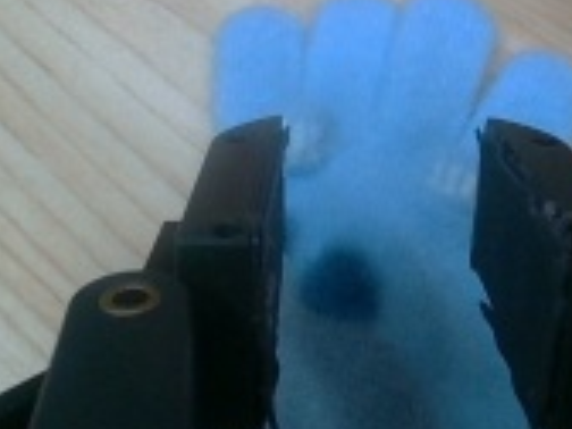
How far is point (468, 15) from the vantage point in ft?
0.50

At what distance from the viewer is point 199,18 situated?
160mm

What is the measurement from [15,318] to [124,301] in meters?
0.07

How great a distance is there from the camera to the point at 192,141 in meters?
0.15

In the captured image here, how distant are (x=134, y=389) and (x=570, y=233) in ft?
0.14

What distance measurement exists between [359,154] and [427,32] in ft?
0.11

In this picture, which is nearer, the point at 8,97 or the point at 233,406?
the point at 233,406

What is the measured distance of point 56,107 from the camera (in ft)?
0.50

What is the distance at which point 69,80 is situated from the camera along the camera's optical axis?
0.15m

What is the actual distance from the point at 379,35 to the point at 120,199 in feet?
0.20

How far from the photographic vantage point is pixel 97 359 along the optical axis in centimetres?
6.4

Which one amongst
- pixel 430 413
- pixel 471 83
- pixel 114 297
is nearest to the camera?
pixel 114 297

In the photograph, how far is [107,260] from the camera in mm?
138

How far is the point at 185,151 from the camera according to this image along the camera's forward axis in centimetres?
14.7

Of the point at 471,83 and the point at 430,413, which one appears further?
the point at 471,83

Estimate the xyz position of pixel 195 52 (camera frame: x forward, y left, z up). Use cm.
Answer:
(15.7, 1.9, 3.5)

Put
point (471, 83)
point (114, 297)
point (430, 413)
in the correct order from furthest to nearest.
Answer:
point (471, 83) > point (430, 413) > point (114, 297)

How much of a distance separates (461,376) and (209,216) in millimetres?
55

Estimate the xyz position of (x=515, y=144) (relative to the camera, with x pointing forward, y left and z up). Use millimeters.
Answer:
(91, -29, 9)

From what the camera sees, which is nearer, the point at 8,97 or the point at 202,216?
the point at 202,216

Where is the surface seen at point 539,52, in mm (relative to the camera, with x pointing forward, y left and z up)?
(153, -54, 34)

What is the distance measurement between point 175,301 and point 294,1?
0.347ft

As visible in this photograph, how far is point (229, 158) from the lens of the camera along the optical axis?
94 mm
